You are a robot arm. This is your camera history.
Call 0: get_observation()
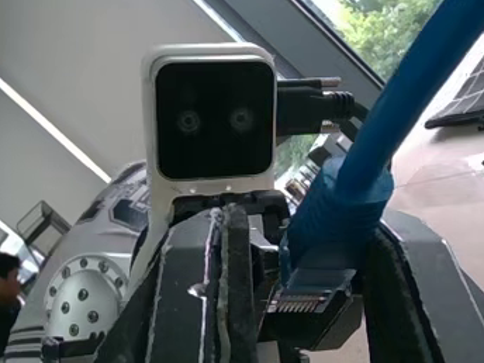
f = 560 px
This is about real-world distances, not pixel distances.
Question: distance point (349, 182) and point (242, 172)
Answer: about 0.127m

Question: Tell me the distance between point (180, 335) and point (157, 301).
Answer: about 0.007m

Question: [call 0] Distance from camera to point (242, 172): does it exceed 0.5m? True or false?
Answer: false

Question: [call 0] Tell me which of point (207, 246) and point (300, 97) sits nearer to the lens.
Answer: point (207, 246)

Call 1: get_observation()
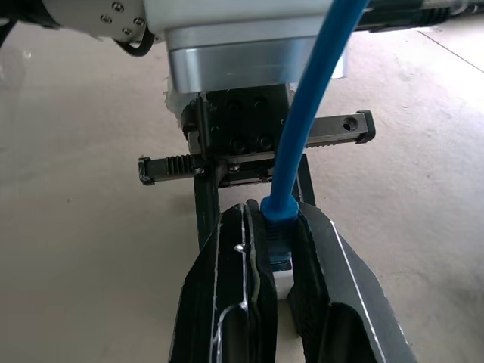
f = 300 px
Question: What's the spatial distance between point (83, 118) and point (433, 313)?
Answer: about 0.233m

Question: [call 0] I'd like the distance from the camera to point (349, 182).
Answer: about 0.076m

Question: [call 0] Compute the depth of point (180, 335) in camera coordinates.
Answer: about 0.064m

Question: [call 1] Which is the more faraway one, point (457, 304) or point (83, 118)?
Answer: point (83, 118)

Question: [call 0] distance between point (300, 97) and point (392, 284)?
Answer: about 0.142m

